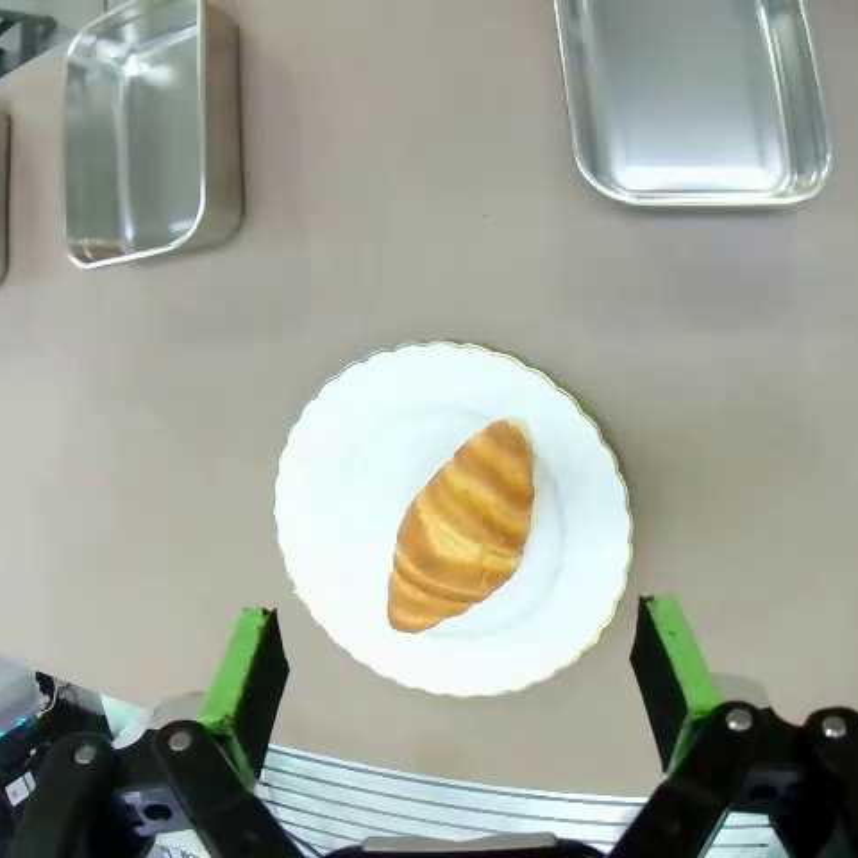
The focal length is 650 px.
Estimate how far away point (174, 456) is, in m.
0.45
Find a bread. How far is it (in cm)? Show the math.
Pixel: (465, 522)
Opposite edges: (404, 516), (527, 539)
Span in pixels = sqrt((527 - 404)^2 + (539 - 516)^2) = 125 px
True span: about 6.9 cm
Depth = focal length * true span / span in pixels = 650 * 6.9 / 125 = 35.9 cm
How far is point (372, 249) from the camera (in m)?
0.37
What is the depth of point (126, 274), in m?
0.43
